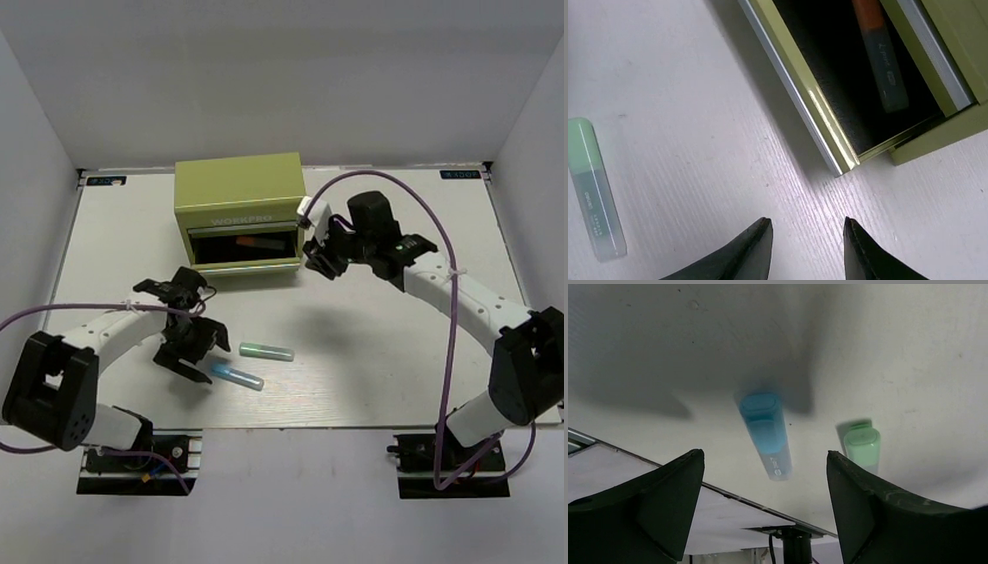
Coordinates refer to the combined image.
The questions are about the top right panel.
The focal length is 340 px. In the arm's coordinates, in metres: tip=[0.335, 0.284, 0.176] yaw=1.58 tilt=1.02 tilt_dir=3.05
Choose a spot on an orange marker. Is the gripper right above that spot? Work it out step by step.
Orange marker: pixel (878, 44)
Going straight down, the gripper lands at: (786, 230)
Error right in the picture ~ 0.072 m
Error up in the picture ~ 0.158 m
Picture right, in the arm's axes = (cos(yaw), sin(yaw)) = (cos(1.58), sin(1.58)) = (-0.009, 1.000)
Picture up, in the arm's axes = (-sin(yaw), cos(yaw)) = (-1.000, -0.009)
Move = error right * picture right + error up * picture up = 0.072 * (-0.009, 1.000) + 0.158 * (-1.000, -0.009) = (-0.159, 0.071) m
New position = tip + move = (0.335, 0.284) + (-0.159, 0.071) = (0.176, 0.355) m
Length of the move = sqrt((-0.159)**2 + 0.071**2) = 0.174 m
Lined up (within 0.02 m)? 0.174 >= 0.02, so no
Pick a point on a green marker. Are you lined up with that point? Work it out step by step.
Green marker: pixel (593, 188)
Going straight down, the gripper lands at: (786, 230)
Error right in the picture ~ -0.157 m
Error up in the picture ~ 0.031 m
Picture right, in the arm's axes = (cos(yaw), sin(yaw)) = (cos(1.58), sin(1.58)) = (-0.009, 1.000)
Picture up, in the arm's axes = (-sin(yaw), cos(yaw)) = (-1.000, -0.009)
Move = error right * picture right + error up * picture up = -0.157 * (-0.009, 1.000) + 0.031 * (-1.000, -0.009) = (-0.030, -0.157) m
New position = tip + move = (0.335, 0.284) + (-0.030, -0.157) = (0.305, 0.127) m
Length of the move = sqrt((-0.030)**2 + (-0.157)**2) = 0.160 m
Lined up (within 0.02 m)? 0.160 >= 0.02, so no
